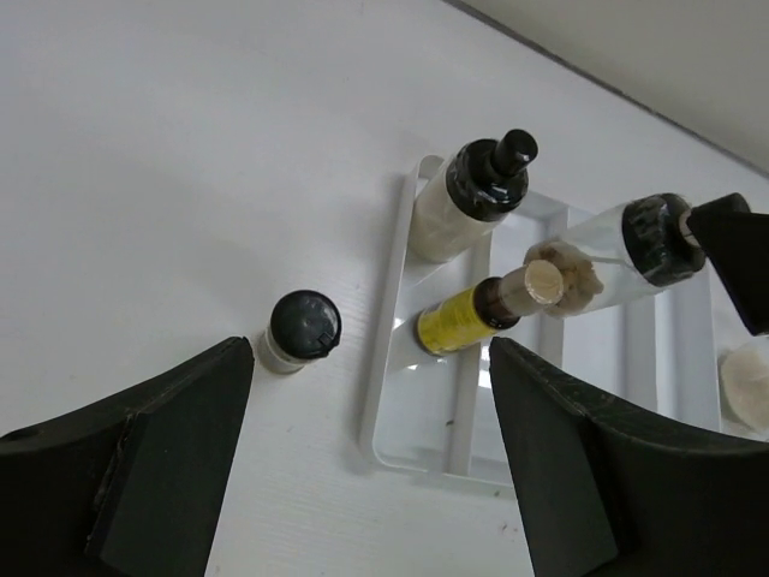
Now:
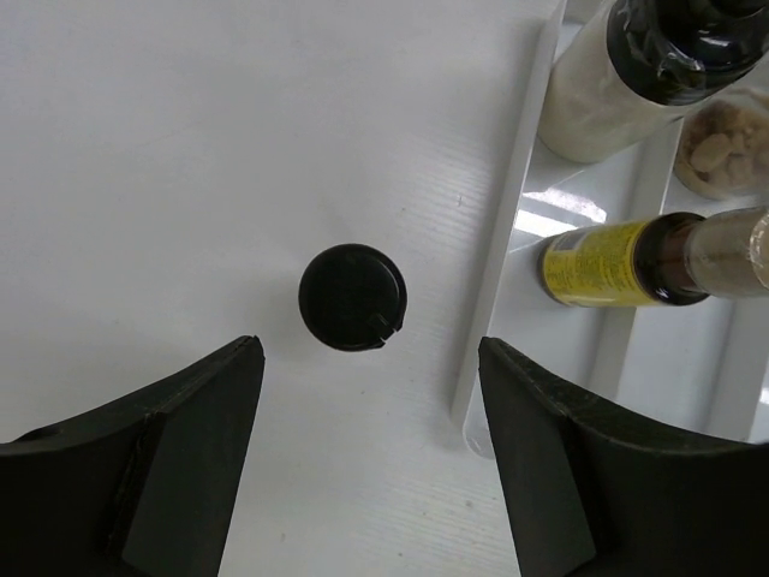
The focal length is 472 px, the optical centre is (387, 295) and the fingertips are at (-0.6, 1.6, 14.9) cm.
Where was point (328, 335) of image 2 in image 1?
[292, 347]
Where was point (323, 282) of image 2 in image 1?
[289, 312]
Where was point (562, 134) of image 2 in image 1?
[424, 242]
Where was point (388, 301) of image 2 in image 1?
[332, 326]
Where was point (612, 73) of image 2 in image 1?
[450, 204]
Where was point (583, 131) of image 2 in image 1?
[436, 240]
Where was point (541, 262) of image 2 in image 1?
[416, 325]
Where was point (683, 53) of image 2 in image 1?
[485, 192]
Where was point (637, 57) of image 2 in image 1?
[463, 194]
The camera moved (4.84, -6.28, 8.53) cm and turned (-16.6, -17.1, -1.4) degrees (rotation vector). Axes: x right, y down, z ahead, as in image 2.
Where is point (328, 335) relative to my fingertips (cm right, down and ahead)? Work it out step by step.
In image 1: (292, 347)
Lens distortion: small
Corrected for the turn = (292, 347) rotated by (16.6, 17.1, 1.4) degrees = (435, 208)
Disparity in y = 208 − 335 = -127 px
Pixels from centre = 208 − 295 = -87 px
Depth = (focal length × move down − pixels from centre × move ahead) ÷ disparity = (472 × (-6.28) − (-87) × 8.53) ÷ (-127) = (-2964.16 − (-742.11)) ÷ (-127) = -2222.05 ÷ (-127) = 17.5 cm
Right of the camera = (x − centre x) × depth ÷ focal length = (328 − 387) × 17.5 ÷ 472 = -2.2 cm
Down from the camera = (y − centre y) × depth ÷ focal length = (335 − 295) × 17.5 ÷ 472 = 1.5 cm
Offset = (right, down, depth) − fingertips = (-2.2, 1.5, 17.5) − (-0.6, 1.6, 14.9) = (-1.6, -0.1, 2.6) cm
Between the fingers? no
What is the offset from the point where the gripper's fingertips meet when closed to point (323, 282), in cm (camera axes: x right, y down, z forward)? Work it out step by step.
In image 1: (289, 312)
Lens distortion: small
Corrected for the turn = (289, 312) rotated by (16.6, 17.1, 1.4) degrees = (433, 172)
Disparity in x = 433 − 323 = 110 px
Pixels from centre = 433 − 387 = 46 px
Depth = (focal length × move right − pixels from centre × move ahead) ÷ disparity = (472 × 4.84 − 46 × 8.53) ÷ 110 = (2284.48 − 392.38) ÷ 110 = 1892.1 ÷ 110 = 17.2 cm
Right of the camera = (x − centre x) × depth ÷ focal length = (323 − 387) × 17.2 ÷ 472 = -2.3 cm
Down from the camera = (y − centre y) × depth ÷ focal length = (282 − 295) × 17.2 ÷ 472 = -0.5 cm
Offset = (right, down, depth) − fingertips = (-2.3, -0.5, 17.2) − (-0.6, 1.6, 14.9) = (-1.7, -2.1, 2.3) cm
Between the fingers? no
